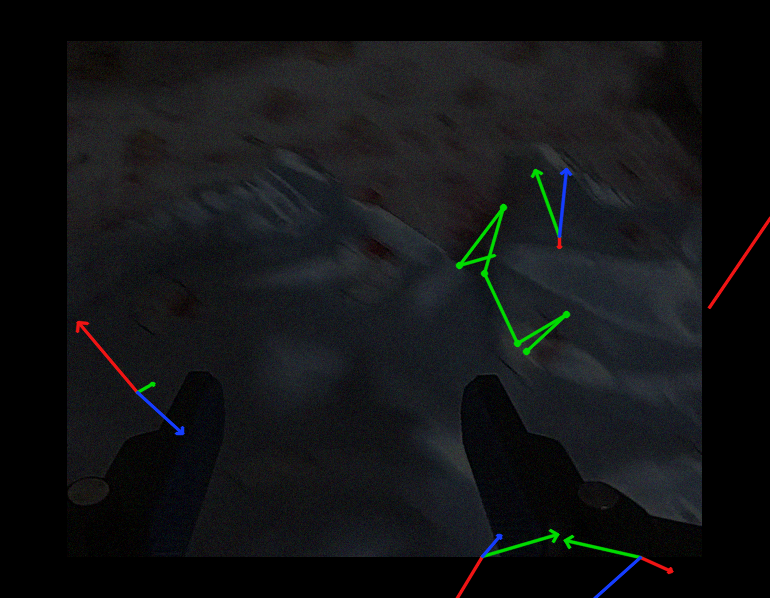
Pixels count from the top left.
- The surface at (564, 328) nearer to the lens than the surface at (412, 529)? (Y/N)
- N
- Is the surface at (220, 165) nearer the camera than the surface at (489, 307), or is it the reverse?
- The surface at (489, 307)
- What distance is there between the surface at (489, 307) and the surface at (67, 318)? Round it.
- 7 in
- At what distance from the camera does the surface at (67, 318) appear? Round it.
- 8 in
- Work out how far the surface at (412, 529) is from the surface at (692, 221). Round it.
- 8 in
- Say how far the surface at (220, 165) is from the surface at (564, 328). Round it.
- 7 in
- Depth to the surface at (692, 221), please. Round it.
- 10 in
